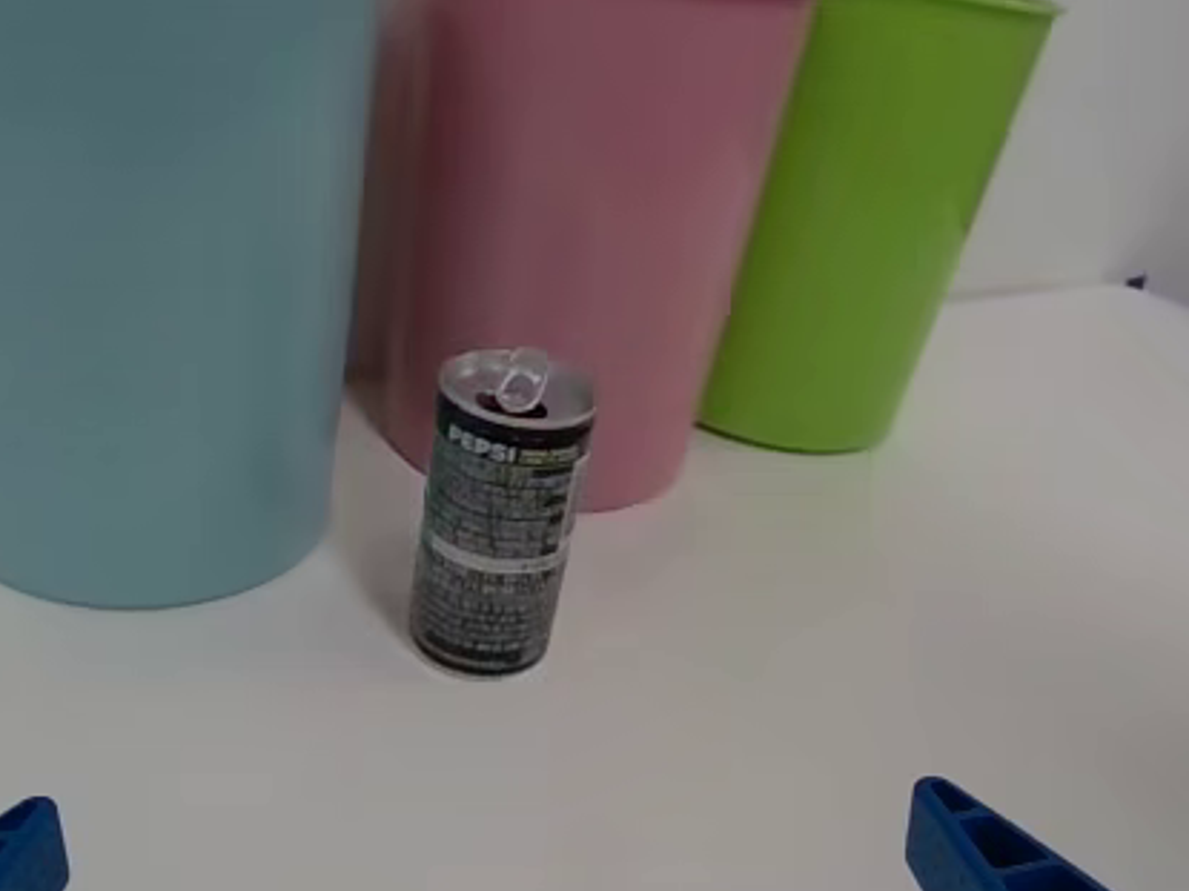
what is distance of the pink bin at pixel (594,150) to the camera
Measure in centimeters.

41.3 centimeters

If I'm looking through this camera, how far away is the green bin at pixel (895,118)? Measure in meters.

0.484 meters

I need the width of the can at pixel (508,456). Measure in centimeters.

4.9 centimeters

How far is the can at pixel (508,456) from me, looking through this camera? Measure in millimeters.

349 millimeters

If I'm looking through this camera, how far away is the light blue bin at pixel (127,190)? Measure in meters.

0.320 meters

